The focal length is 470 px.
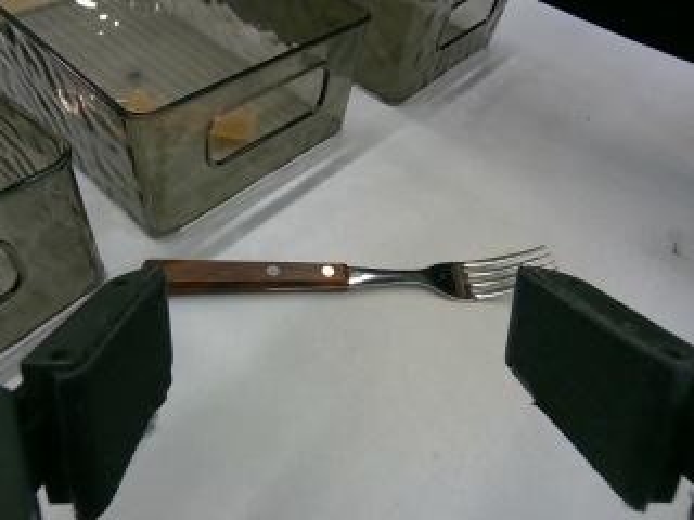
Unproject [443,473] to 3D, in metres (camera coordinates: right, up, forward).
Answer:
(0.038, -0.086, 0.193)

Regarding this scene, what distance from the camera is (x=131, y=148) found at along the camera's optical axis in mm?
189

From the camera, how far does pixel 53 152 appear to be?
0.166 m

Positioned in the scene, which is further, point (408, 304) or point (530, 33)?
point (530, 33)

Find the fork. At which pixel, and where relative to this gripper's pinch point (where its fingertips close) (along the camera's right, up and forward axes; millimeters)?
(354, 274), offset (4, 0, 123)

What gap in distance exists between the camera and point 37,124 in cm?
16.3

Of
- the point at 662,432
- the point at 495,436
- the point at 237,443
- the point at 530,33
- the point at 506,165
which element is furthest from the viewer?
the point at 530,33

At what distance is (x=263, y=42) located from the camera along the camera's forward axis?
1.043ft

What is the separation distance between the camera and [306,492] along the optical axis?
178mm

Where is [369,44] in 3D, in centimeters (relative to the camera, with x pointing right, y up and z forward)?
(1.5, 14.7, 32.3)

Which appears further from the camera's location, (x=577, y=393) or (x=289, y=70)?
(x=289, y=70)

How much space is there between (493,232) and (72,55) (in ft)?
0.996

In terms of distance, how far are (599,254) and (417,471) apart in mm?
176

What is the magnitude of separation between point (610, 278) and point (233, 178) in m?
0.217

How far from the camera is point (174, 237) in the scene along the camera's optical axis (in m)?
0.237

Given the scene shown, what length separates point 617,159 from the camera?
1.147 feet

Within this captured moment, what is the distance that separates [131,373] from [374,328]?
159 mm

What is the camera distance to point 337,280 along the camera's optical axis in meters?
0.230
